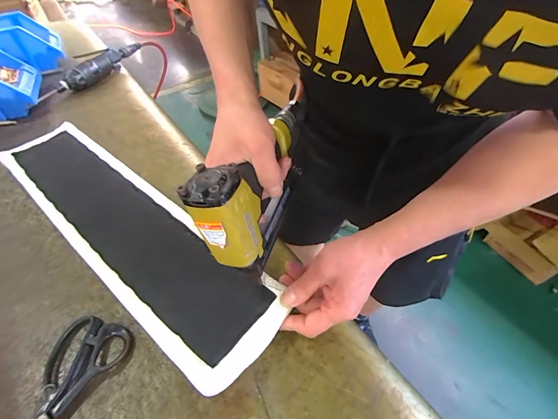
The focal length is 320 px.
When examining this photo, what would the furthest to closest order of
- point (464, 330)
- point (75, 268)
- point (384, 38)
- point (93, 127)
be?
point (464, 330), point (93, 127), point (75, 268), point (384, 38)

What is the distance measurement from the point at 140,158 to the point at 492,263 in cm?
126.2

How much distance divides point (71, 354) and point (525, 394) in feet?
3.964

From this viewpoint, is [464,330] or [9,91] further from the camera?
[464,330]

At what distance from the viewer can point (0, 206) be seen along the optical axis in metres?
0.519

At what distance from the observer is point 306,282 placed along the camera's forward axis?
329mm

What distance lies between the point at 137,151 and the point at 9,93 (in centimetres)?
33.9

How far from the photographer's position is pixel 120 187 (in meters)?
0.484

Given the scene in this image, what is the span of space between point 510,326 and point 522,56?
1186mm

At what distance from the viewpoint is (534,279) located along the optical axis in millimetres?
1155

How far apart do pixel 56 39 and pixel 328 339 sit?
1055 millimetres

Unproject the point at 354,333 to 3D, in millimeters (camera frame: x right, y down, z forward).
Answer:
(87, 141, 356)

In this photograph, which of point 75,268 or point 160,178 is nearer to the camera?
point 75,268

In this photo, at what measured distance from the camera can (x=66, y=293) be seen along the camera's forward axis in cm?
40.5

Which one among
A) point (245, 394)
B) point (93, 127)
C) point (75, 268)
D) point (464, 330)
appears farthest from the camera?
point (464, 330)

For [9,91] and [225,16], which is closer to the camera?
[225,16]

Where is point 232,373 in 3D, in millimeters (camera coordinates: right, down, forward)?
(-45, 163, 314)

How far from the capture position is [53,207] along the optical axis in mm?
461

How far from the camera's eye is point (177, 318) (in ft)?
1.122

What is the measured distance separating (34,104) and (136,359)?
65.1cm

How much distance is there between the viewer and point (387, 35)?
0.236 meters

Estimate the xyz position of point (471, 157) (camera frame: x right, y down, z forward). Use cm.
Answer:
(20.4, -5.5, 32.7)

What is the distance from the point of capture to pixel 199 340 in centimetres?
32.3
